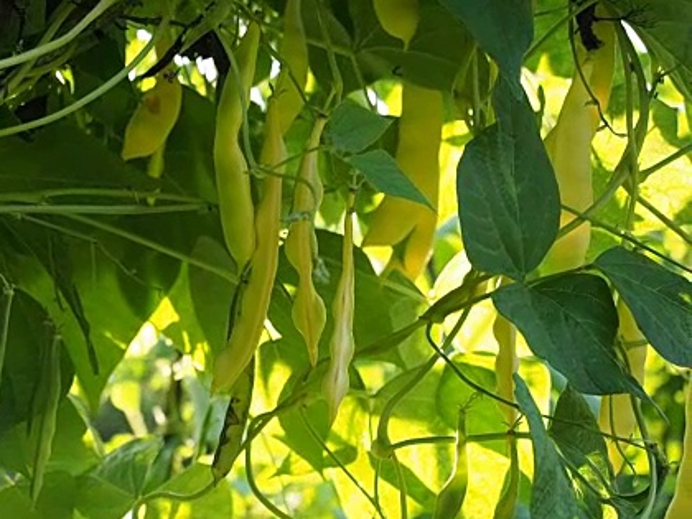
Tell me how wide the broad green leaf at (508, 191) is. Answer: I'd put it at 0.05m.
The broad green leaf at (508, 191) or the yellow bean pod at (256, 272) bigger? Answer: I'd go with the yellow bean pod.
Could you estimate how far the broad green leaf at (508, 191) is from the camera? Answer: Looks like 1.07m.
